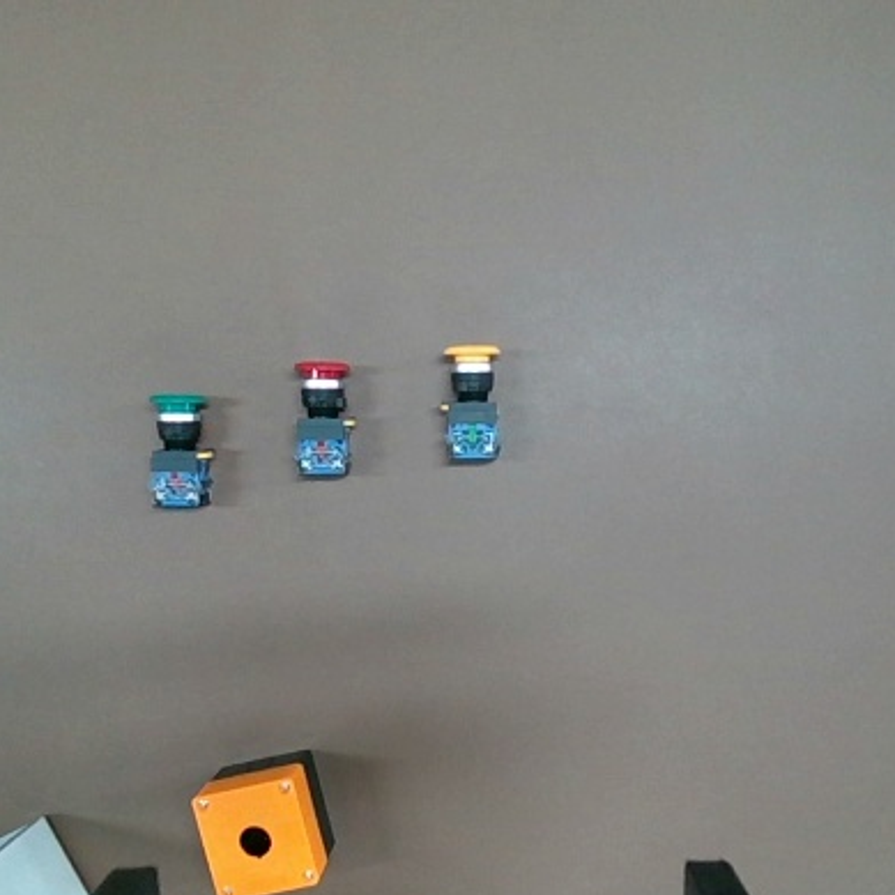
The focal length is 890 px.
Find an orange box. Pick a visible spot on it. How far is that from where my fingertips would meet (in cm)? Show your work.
Where the fingertips would meet: pixel (422, 880), depth ≈ 16.4 cm
Orange box: pixel (263, 827), depth ≈ 60.3 cm
Forward = object depth − fingertip depth = 60.3 − 16.4 = 43.9 cm
Right of the fingertips ≈ -13.7 cm
Down from the fingertips ≈ 12.4 cm
Straight-line distance = √(forward² + right² + down²) = √(43.9² + (-13.7)² + 12.4²) = 47.6 cm
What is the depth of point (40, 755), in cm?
66.7
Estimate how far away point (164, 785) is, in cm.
66.7
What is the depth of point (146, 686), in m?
0.660
